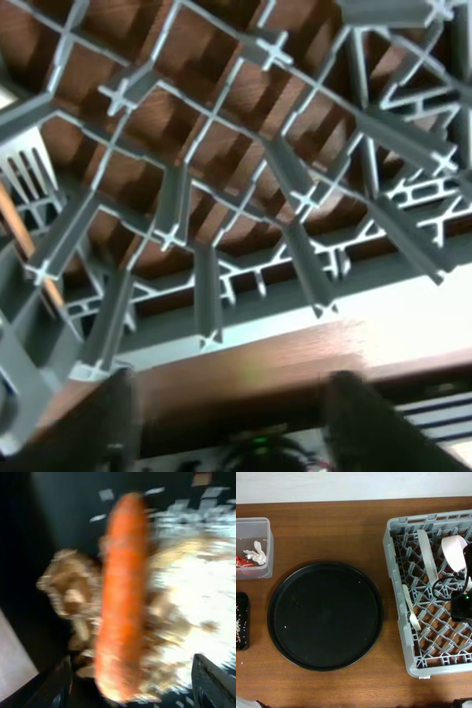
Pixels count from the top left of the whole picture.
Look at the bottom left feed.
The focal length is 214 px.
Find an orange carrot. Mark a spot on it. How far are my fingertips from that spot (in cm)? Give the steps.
Where the fingertips would meet: pixel (131, 665), depth ≈ 9.5 cm
Orange carrot: pixel (123, 590), depth ≈ 12.2 cm
Ahead = object depth − fingertip depth = 12.2 − 9.5 = 2.7 cm
Right of the fingertips ≈ -0.5 cm
Down from the fingertips ≈ -3.4 cm
Total distance = √(ahead² + right² + down²) = √(2.7² + (-0.5)² + (-3.4)²) = 4.4 cm
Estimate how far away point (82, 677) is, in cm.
16.8
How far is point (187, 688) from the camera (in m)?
0.179
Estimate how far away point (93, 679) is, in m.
0.174
